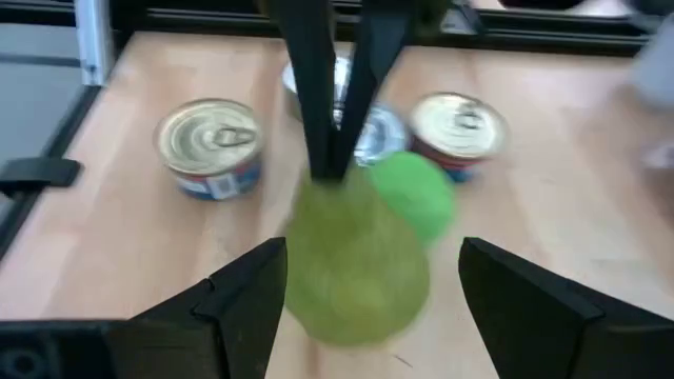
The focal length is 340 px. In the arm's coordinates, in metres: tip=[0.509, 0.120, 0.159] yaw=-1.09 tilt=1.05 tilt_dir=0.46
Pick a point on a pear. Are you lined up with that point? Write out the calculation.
Pear: at (356, 258)
Going straight down, the gripper lands at: (361, 296)
Gap right in the image: about -0.002 m
Gap up in the image: about 0.013 m
Image right, in the arm's axes = (cos(yaw), sin(yaw)) = (cos(-1.09), sin(-1.09)) = (0.462, -0.887)
Image up, in the arm's axes = (-sin(yaw), cos(yaw)) = (0.887, 0.462)
Move = gap right * image right + gap up * image up = -0.002 * (0.462, -0.887) + 0.013 * (0.887, 0.462) = (0.011, 0.008) m
New position = tip + move = (0.509, 0.120) + (0.011, 0.008) = (0.520, 0.128) m
Length of the move = sqrt(0.011^2 + 0.008^2) = 0.014 m
Lined up (within 0.02 m)? 0.014 < 0.02, so yes
